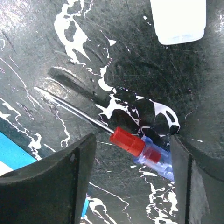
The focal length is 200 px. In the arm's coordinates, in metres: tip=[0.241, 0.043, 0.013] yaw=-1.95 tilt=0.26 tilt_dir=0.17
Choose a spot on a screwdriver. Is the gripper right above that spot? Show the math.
Screwdriver: at (142, 147)
Going straight down, the gripper lands at: (131, 137)
Offset right in the picture: about 0.009 m
Offset up in the picture: about 0.001 m
Picture right, in the arm's axes = (cos(yaw), sin(yaw)) = (cos(-1.95), sin(-1.95)) = (-0.370, -0.929)
Picture up, in the arm's axes = (-sin(yaw), cos(yaw)) = (0.929, -0.370)
Move = offset right * picture right + offset up * picture up = 0.009 * (-0.370, -0.929) + 0.001 * (0.929, -0.370) = (-0.002, -0.009) m
Target = tip + move = (0.241, 0.043) + (-0.002, -0.009) = (0.239, 0.034) m
Distance to move = sqrt((-0.002)^2 + (-0.009)^2) = 0.009 m
Lined up (within 0.02 m)? 0.009 < 0.02, so yes
